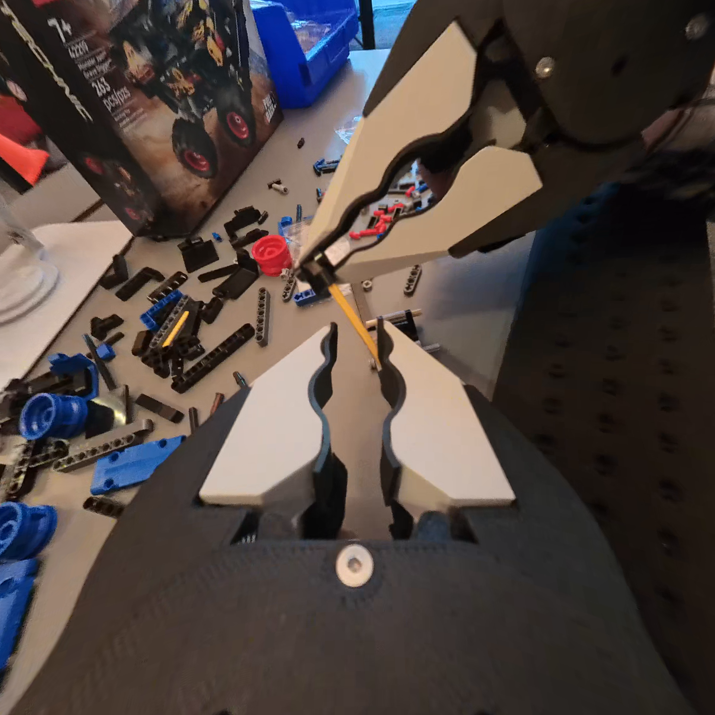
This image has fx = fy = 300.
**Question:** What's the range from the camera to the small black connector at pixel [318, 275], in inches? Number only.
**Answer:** 5.6

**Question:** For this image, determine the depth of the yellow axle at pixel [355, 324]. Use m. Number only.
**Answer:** 0.150

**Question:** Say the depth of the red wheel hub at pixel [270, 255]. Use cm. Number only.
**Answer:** 25.3

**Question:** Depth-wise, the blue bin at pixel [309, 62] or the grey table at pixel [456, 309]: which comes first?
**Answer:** grey table

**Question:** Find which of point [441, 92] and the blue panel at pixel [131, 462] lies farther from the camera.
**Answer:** blue panel at pixel [131, 462]

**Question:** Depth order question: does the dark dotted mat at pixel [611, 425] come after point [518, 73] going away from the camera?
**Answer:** Yes.

